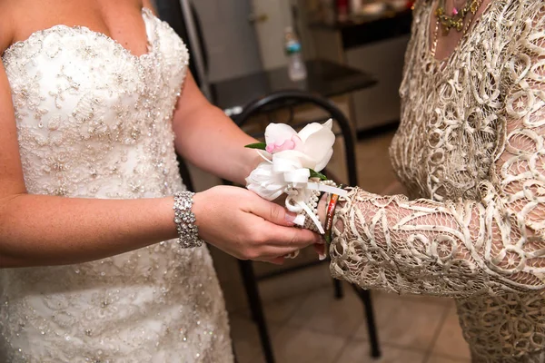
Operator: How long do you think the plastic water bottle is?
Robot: 0.6 feet.
